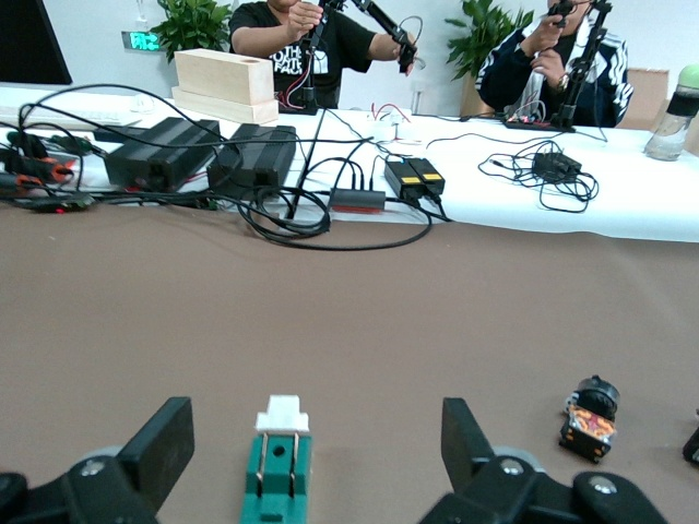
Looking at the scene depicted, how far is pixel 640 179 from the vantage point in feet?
3.021

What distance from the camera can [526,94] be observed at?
4.557 ft

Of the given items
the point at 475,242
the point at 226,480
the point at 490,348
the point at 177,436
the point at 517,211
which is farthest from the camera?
the point at 517,211

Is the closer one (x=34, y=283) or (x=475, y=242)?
(x=34, y=283)

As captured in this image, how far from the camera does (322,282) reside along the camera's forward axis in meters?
0.537

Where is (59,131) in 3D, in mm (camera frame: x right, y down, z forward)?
(-640, -295, 915)

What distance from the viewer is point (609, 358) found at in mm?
452

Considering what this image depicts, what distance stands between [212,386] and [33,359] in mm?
182

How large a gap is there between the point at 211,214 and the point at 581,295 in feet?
1.784

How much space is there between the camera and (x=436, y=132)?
43.31 inches

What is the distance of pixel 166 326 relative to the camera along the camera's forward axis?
456 mm

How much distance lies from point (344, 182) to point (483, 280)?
0.301m

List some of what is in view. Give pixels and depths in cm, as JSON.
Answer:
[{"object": "load switch", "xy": [279, 464], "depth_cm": 28.8}]

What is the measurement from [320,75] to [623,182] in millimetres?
1150

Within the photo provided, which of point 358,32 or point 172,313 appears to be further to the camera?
point 358,32

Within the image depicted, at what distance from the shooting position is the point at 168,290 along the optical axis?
50.5 cm

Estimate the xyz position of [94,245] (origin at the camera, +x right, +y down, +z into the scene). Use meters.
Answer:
(-0.354, -0.030, 0.576)

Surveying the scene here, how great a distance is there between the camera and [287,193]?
707 mm
